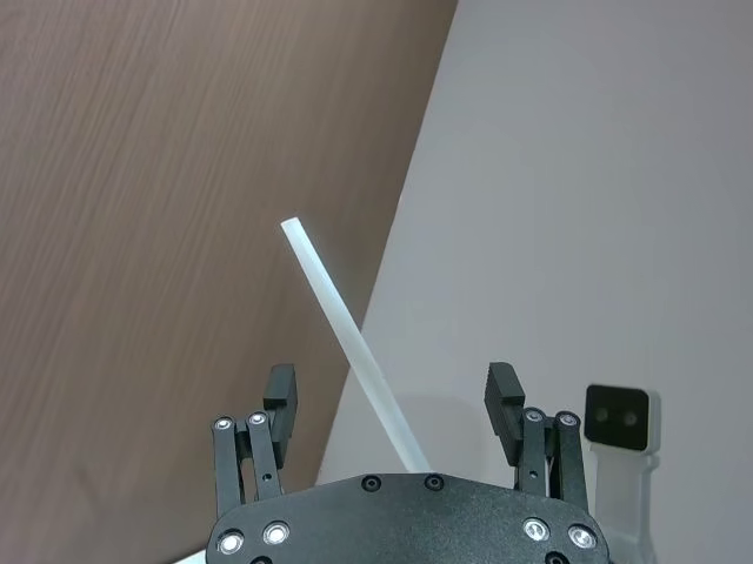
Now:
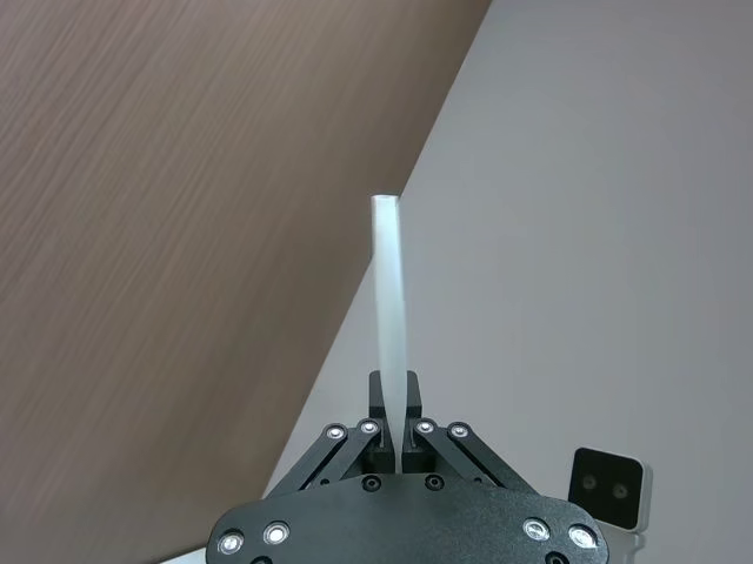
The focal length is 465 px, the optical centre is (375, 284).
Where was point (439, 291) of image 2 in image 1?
[457, 258]
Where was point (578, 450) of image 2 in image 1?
[589, 387]
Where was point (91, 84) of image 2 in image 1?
[99, 121]
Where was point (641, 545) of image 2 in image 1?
[655, 465]
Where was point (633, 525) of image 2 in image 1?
[644, 447]
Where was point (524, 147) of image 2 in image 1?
[521, 102]
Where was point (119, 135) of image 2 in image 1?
[132, 163]
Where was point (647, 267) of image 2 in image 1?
[660, 203]
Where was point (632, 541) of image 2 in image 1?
[644, 461]
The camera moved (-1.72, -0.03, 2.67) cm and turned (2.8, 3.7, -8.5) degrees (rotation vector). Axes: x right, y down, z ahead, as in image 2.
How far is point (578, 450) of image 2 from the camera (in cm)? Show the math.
Match in image 1: (589, 387)
Lens distortion: small
Without the rotation = (589, 387) rotated by (-2.8, -3.7, 8.5) degrees = (538, 436)
Parallax in x = 538 − 578 = -40 px
Pixels from centre = 538 − 375 = 163 px
Depth = (focal length × move right − pixels from centre × move ahead) ÷ parallax = (465 × (-1.72) − 163 × 2.67) ÷ (-40) = (-799.8 − 435.21) ÷ (-40) = -1235.01 ÷ (-40) = 30.9 cm
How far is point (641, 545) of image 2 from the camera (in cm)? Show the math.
Match in image 1: (655, 465)
Lens distortion: small
Without the rotation = (655, 465) rotated by (-2.8, -3.7, 8.5) degrees = (591, 522)
Parallax in x = 591 − 641 = -50 px
Pixels from centre = 591 − 375 = 216 px
Depth = (focal length × move right − pixels from centre × move ahead) ÷ parallax = (465 × (-1.72) − 216 × 2.67) ÷ (-50) = (-799.8 − 576.72) ÷ (-50) = -1376.52 ÷ (-50) = 27.5 cm
